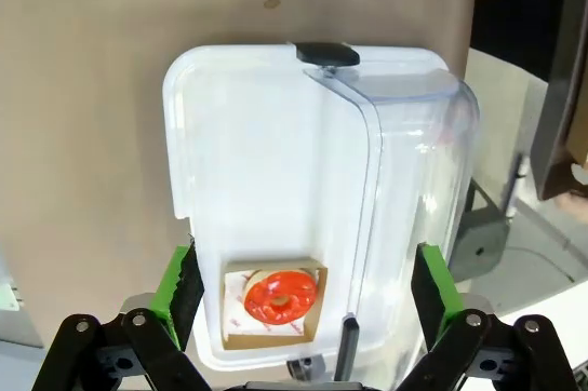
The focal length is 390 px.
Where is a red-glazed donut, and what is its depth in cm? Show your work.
Location: (280, 297)
Endpoints: (244, 297), (315, 297)
Size in the image = 315 - 244 = 71 px
Physical size ≈ 8.8 cm
Depth = focal length * physical size / size in the image = 390 * 8.8 / 71 = 48.3 cm
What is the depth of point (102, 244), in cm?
42.1
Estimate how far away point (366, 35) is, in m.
0.399
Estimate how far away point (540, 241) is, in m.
1.956
